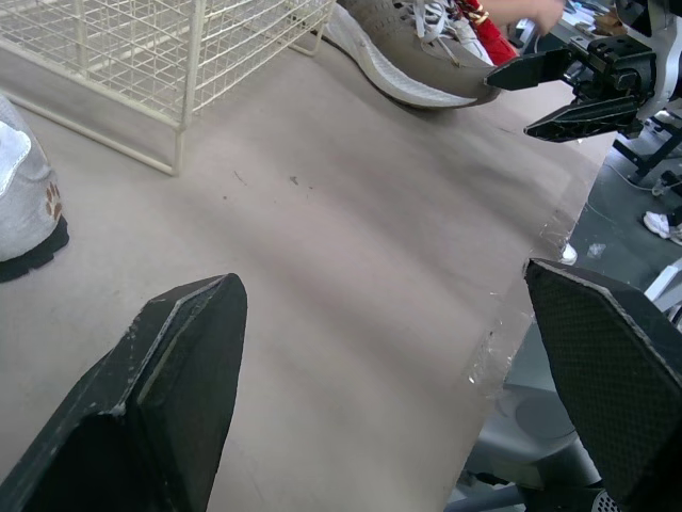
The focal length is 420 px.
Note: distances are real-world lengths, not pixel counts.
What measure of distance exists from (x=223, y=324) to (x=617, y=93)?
0.35 meters

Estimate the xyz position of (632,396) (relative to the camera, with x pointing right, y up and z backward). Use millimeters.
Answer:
(44, -21, -65)

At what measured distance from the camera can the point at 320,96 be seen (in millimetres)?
349

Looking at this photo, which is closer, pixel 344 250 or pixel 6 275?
pixel 6 275

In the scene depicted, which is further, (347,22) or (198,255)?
(347,22)

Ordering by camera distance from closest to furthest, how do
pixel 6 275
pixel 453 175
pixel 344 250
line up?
1. pixel 6 275
2. pixel 344 250
3. pixel 453 175

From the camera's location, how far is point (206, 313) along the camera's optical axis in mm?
75

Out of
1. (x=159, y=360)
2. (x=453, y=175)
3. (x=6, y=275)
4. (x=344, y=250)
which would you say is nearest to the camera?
(x=159, y=360)

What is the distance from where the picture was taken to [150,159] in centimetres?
22.8

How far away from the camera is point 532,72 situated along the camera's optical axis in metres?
0.35

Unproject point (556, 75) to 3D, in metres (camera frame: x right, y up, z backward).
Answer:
(0.179, 0.154, -0.355)

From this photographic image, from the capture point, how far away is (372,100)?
37.9cm

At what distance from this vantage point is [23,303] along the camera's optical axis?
15.8 cm

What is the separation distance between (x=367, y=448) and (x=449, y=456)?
3.8 cm

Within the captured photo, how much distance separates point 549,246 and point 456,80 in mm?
167

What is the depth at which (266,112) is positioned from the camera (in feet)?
1.00

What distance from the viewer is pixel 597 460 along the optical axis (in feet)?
0.24

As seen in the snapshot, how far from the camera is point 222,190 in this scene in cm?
23.7

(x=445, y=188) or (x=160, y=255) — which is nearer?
(x=160, y=255)

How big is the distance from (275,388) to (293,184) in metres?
0.14

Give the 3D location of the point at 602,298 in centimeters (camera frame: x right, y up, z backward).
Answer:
(4.4, -0.7, -7.2)

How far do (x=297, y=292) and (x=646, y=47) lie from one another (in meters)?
0.31

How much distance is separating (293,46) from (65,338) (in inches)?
12.81
